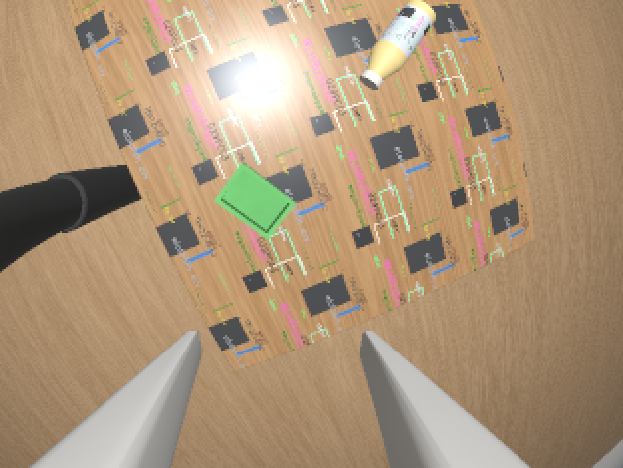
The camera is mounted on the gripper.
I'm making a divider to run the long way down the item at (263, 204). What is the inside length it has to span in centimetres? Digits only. 7.7
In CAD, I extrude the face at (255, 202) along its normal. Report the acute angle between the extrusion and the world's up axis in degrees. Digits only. 0
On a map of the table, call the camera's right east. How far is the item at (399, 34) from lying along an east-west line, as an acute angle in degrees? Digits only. 55
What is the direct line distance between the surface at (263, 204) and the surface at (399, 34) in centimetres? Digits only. 30.4
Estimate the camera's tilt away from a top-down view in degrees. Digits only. 16
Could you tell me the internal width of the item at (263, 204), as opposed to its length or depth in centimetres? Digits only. 5.0
